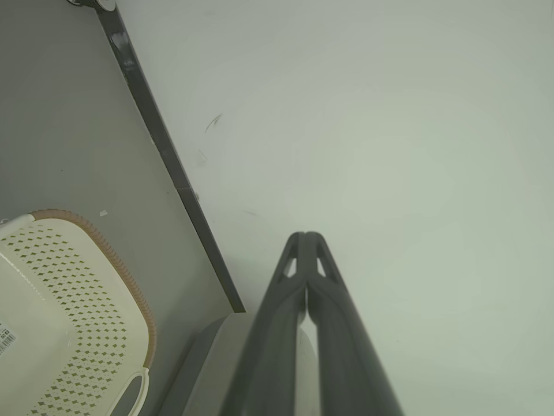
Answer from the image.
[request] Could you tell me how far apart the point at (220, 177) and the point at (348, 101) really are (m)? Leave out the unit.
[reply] 0.368
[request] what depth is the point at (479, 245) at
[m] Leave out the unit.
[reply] 0.679
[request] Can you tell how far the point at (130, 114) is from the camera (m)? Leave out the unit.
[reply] 0.653
